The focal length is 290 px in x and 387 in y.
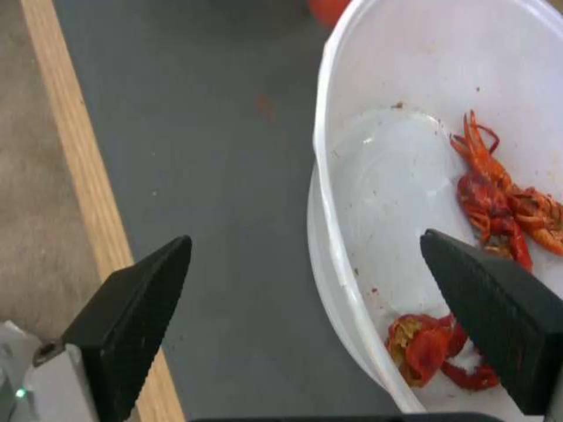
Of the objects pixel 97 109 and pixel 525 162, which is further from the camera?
pixel 525 162

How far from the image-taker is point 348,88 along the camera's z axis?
0.212 metres

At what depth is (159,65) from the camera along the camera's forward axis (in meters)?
0.227

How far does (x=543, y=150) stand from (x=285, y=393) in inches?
9.78

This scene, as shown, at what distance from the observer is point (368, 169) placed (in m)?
0.243

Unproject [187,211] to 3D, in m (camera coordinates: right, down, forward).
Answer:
(-0.069, 0.000, 0.204)

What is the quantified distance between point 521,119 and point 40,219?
1.156m

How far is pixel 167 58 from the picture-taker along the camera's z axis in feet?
0.752

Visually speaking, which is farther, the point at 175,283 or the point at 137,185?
the point at 137,185

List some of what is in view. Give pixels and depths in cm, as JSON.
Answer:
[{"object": "crayfish scraps", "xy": [498, 206], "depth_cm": 22.7}, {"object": "dark mat", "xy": [234, 146], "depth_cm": 22.4}]

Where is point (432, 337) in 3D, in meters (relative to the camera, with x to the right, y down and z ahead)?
(0.102, 0.065, 0.192)

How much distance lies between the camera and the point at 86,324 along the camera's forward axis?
0.245 ft

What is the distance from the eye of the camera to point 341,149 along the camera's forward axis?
24.1cm

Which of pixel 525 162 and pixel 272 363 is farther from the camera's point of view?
pixel 525 162

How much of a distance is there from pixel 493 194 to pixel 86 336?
0.905 feet

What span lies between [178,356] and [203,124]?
12.8cm

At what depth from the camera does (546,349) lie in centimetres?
7.0

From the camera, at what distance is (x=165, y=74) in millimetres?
226
